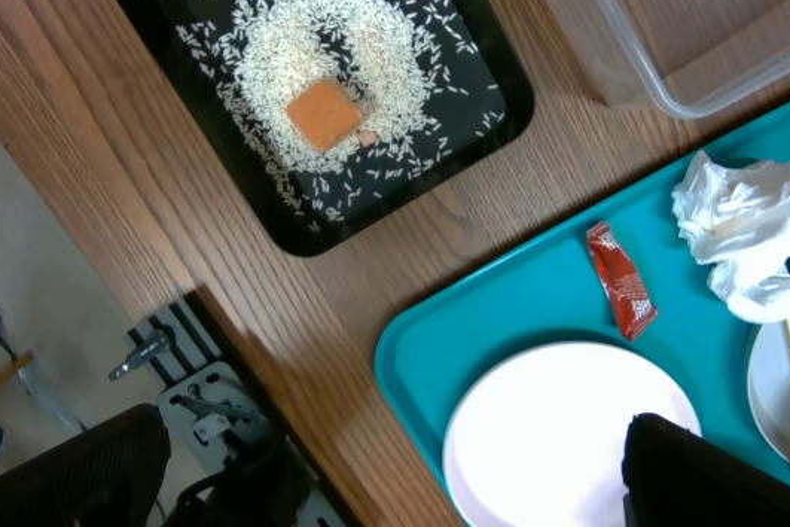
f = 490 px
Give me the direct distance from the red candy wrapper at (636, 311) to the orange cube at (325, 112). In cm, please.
roughly 25 cm

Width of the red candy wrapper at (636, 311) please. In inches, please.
roughly 1 in

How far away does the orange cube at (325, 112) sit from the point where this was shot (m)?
The depth is 0.31 m.

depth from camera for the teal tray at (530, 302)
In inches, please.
Somewhere near 14 in.

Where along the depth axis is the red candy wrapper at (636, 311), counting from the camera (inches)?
13 in from the camera.

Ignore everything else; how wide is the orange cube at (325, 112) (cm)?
Probably around 4 cm.

